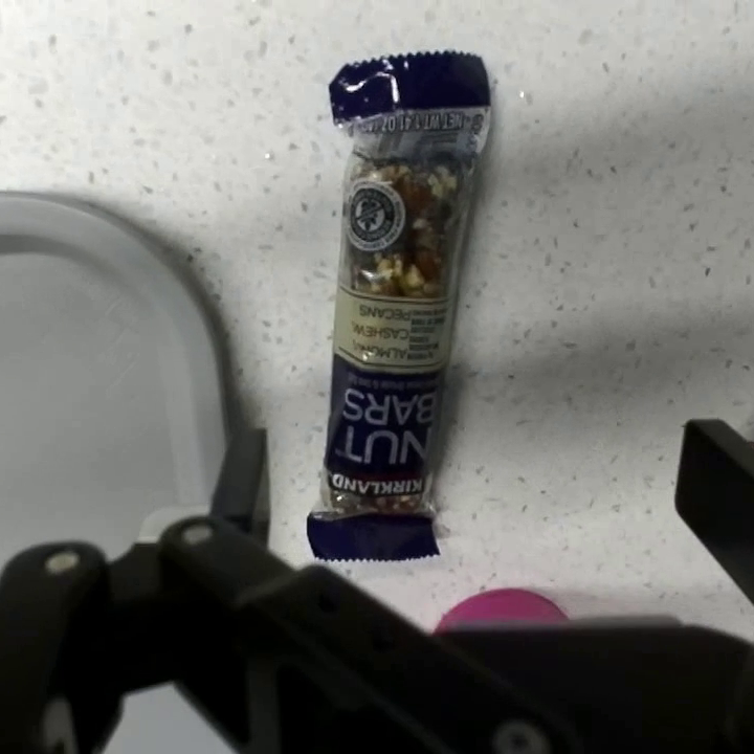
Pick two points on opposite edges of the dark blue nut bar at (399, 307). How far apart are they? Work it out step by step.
Actual size ≈ 16.1 cm
Edges: (388, 561), (412, 52)
Apparent size = √((412 − 388)² + (561 − 52)²) = 510 px
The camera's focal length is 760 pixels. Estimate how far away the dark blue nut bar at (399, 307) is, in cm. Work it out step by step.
Distance from the camera = focal length × actual size / apparent size = 760 × 16.1 / 510 = 24.0 cm
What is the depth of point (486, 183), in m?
0.231
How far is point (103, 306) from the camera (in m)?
0.237
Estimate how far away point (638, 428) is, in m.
0.265
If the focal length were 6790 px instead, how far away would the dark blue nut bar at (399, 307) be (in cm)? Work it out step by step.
Distance from the camera = focal length × actual size / apparent size = 6790 × 16.1 / 510 = 214.4 cm
